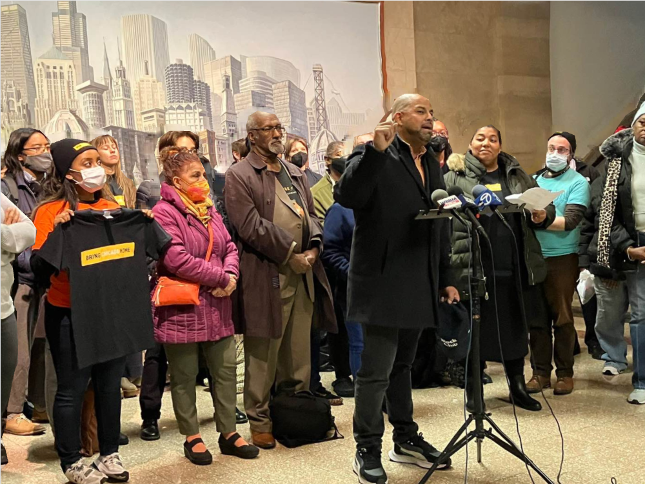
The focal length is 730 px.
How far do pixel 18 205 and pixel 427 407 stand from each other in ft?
9.03

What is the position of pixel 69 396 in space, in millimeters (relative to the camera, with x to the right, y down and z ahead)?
(-1139, 695, 3289)

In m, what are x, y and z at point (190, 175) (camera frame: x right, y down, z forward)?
(-0.67, -0.34, 3.73)

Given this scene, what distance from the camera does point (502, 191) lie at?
14.9ft

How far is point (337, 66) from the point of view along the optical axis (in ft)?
26.1

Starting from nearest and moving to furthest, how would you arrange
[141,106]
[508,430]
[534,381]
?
[508,430], [534,381], [141,106]

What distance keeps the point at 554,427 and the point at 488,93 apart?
5590mm

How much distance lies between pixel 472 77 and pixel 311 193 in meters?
5.12

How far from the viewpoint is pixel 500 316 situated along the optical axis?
4.54 meters

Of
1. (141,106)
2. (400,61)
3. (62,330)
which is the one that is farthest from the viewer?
(400,61)

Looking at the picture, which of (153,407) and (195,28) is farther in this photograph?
(195,28)

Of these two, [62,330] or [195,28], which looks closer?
[62,330]

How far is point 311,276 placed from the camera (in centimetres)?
412

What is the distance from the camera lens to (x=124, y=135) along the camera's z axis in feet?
22.6

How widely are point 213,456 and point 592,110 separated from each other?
7173 mm

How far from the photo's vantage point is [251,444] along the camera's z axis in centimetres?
387

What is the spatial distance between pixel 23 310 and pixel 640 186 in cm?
382

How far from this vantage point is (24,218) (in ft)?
10.5

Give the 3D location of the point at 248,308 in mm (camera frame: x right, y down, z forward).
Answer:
(-393, 351, 3885)

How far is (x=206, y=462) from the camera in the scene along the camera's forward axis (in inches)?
144

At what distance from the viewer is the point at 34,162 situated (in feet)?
14.0

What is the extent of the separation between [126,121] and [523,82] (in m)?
4.83

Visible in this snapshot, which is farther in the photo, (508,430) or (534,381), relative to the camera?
(534,381)
